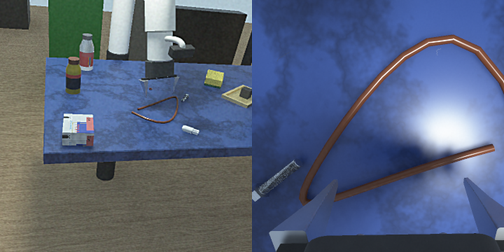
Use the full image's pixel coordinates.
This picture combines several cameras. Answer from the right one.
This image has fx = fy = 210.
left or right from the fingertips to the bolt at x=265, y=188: left
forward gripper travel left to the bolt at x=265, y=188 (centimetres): 2.0
